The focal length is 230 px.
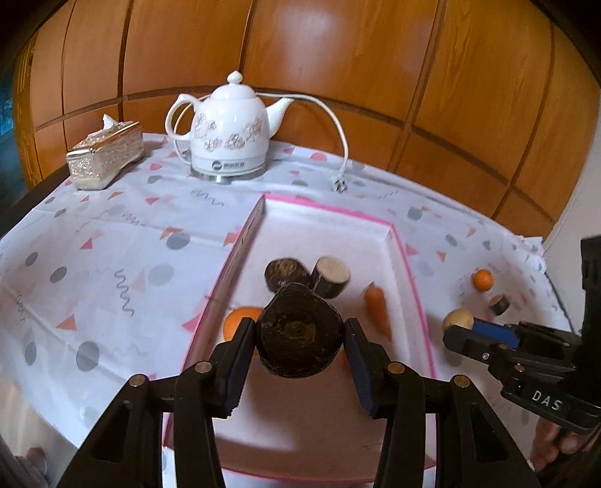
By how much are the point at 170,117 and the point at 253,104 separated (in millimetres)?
159

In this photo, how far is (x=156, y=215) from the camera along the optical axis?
28.0 centimetres

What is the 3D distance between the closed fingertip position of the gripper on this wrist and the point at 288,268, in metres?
0.088

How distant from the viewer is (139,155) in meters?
0.409

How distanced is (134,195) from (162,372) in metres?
0.310

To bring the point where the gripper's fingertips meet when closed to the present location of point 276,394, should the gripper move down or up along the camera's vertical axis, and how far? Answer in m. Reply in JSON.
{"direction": "down", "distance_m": 0.065}

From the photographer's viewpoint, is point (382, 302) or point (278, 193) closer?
point (382, 302)

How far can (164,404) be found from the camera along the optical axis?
6.1 centimetres

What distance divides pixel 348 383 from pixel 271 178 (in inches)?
14.27

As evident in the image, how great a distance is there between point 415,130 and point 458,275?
0.344m

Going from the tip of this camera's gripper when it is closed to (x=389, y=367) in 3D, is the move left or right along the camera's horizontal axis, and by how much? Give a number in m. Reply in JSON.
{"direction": "right", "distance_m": 0.034}

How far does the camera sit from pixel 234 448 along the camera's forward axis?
11.5cm

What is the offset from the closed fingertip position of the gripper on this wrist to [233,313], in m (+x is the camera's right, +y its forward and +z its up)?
(-0.046, 0.026, -0.002)

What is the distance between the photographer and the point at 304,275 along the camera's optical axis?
0.704 feet

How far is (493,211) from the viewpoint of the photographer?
50.0 cm

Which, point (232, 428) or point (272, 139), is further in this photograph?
point (272, 139)

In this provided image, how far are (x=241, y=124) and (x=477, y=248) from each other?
0.540 meters

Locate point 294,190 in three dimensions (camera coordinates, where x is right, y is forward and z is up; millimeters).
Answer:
(-6, 367, 116)

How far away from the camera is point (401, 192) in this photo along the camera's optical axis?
18.83 inches

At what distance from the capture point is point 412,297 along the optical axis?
0.217 meters

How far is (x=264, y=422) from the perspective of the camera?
133mm

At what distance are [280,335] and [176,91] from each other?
24.07 inches

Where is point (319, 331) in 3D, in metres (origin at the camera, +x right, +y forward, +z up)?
(0.010, 0.109, -0.035)

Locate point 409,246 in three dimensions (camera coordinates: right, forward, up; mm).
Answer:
(175, 332, 23)

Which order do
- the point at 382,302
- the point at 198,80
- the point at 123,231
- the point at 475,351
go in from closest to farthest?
1. the point at 475,351
2. the point at 382,302
3. the point at 123,231
4. the point at 198,80

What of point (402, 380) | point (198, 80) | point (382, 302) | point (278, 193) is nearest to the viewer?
point (402, 380)

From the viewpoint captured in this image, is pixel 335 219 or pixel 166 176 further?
pixel 166 176
